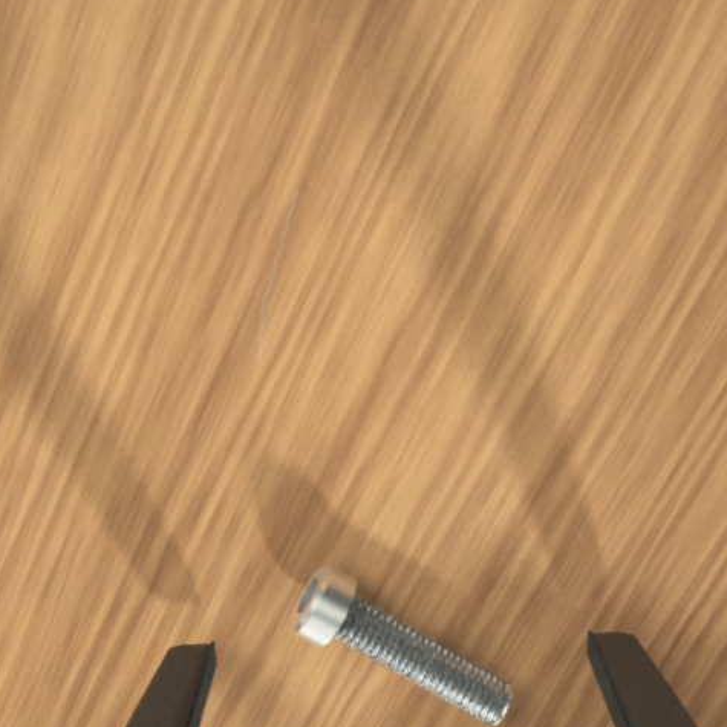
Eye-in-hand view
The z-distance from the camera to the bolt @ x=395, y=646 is thirteen centimetres.
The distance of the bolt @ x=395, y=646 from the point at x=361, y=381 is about four centimetres.
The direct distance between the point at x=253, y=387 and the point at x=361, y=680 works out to six centimetres.
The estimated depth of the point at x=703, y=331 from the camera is twelve centimetres.
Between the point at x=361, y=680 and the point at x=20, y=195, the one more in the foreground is the point at x=20, y=195.
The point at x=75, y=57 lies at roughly twelve centimetres from the camera.
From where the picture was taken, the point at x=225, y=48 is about eleven centimetres away.
